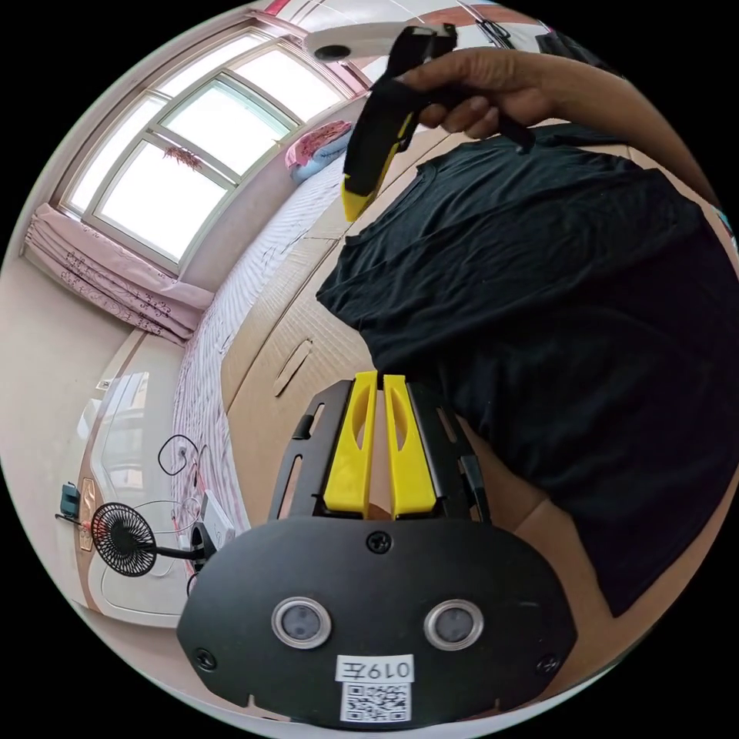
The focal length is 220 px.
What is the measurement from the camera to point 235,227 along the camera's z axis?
66.27 inches

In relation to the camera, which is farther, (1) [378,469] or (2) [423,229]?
(2) [423,229]

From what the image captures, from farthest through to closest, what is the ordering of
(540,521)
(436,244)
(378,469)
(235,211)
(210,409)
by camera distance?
(235,211) → (210,409) → (436,244) → (378,469) → (540,521)

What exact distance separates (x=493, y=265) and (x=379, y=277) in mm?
170

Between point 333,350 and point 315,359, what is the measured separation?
0.041 meters

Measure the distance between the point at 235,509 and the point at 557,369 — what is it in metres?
0.605

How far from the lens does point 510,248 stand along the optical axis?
0.634 feet

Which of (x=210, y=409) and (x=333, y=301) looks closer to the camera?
(x=333, y=301)

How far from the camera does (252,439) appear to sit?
0.403 meters

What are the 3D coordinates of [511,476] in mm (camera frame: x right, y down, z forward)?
(109, 80, 139)

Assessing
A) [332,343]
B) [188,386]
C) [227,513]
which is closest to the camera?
[332,343]

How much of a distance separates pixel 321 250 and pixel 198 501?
0.902 m

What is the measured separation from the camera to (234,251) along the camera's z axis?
70.72 inches

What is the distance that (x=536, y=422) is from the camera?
5.27 inches

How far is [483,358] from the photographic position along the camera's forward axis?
6.93 inches

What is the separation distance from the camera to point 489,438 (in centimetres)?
14.8

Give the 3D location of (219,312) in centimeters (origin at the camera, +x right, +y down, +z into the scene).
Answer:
(-107.8, -44.0, 127.2)

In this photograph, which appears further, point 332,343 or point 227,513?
point 227,513

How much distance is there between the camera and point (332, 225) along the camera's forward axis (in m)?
0.551

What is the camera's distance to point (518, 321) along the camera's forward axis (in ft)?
0.549

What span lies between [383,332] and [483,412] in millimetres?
154

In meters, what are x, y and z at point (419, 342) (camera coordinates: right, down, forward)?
(0.048, -0.034, 0.222)

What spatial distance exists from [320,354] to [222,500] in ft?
1.608
